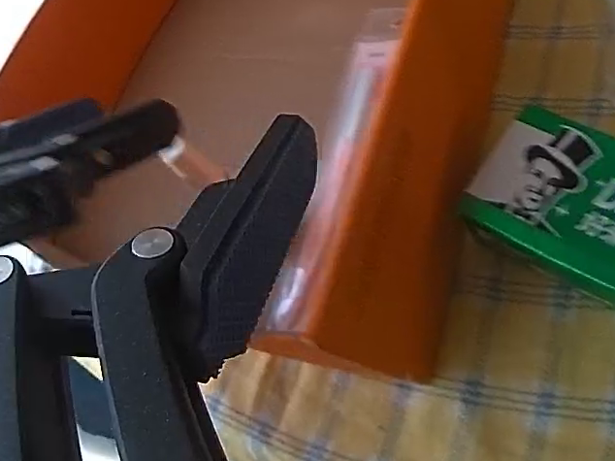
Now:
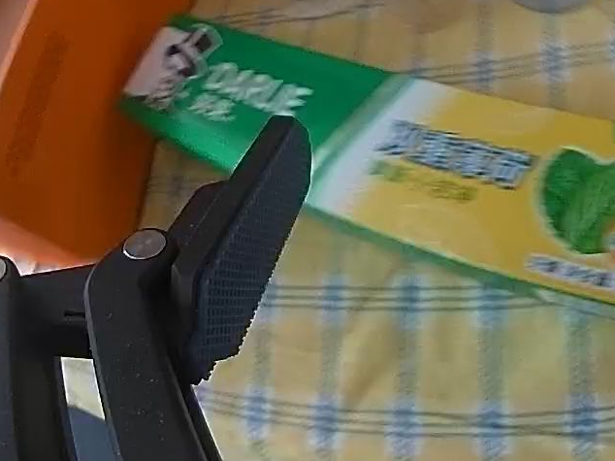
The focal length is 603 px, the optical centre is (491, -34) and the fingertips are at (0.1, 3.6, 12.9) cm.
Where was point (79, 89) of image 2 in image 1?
[419, 190]
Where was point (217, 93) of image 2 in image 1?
[612, 214]
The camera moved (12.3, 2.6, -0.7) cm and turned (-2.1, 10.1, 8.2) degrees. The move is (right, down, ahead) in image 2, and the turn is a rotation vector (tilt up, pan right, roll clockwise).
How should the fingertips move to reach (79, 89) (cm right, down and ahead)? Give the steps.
Same point in image 1: (419, 190)
Lens distortion: too large to triangulate
Depth ≈ 19.8 cm
Right of the camera ≈ -16.6 cm
Down from the camera ≈ 5.0 cm
From the fingertips = (right, down, depth) - fingertips = (-16.6, 5.0, 19.8) - (0.1, 3.6, 12.9) = (-16.7, 1.4, 6.9) cm
Between the fingers? no
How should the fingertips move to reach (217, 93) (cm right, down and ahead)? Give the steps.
Same point in image 1: (612, 214)
Lens distortion: too large to triangulate
Depth ≈ 20.5 cm
Right of the camera ≈ -10.2 cm
Down from the camera ≈ 4.7 cm
From the fingertips = (right, down, depth) - fingertips = (-10.2, 4.7, 20.5) - (0.1, 3.6, 12.9) = (-10.3, 1.1, 7.6) cm
Between the fingers? no
